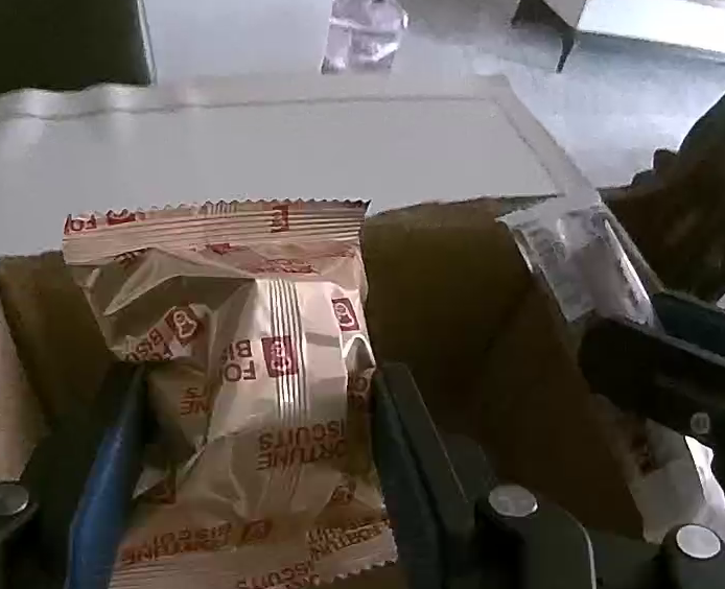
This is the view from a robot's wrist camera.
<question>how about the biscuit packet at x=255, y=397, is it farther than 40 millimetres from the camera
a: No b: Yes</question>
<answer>b</answer>
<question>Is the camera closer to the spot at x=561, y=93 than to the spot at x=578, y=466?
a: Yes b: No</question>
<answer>b</answer>
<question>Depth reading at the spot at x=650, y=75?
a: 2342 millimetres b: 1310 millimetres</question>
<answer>a</answer>
